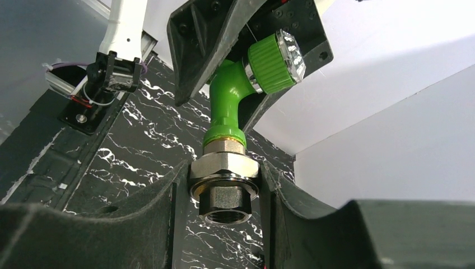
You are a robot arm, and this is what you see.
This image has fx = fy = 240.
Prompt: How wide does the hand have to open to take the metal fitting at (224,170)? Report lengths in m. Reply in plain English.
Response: The metal fitting at (224,170) measures 0.035 m across.

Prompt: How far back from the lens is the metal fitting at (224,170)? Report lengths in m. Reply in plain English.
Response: The depth of the metal fitting at (224,170) is 0.120 m.

